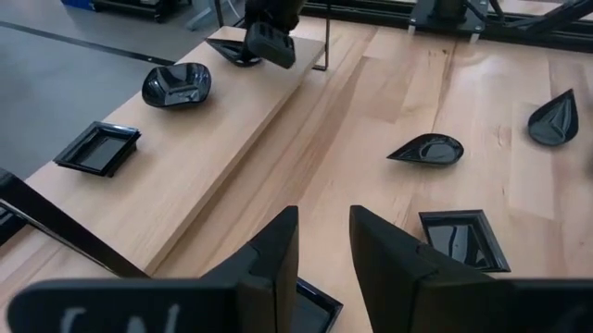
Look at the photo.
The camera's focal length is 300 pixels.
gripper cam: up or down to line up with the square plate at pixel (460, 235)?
down
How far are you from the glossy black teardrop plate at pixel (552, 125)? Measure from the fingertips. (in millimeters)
398
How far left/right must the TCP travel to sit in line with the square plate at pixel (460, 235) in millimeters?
144 to the right
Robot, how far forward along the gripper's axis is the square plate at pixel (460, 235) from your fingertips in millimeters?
152
